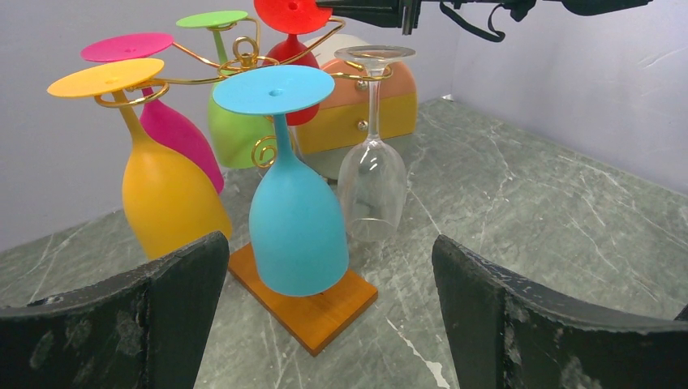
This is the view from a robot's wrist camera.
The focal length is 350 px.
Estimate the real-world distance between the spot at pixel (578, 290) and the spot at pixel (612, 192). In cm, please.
approximately 27.8 cm

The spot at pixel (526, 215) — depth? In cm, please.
approximately 61.3 cm

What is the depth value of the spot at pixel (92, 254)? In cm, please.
approximately 58.9 cm

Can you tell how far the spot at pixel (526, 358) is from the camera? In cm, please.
approximately 7.2 cm

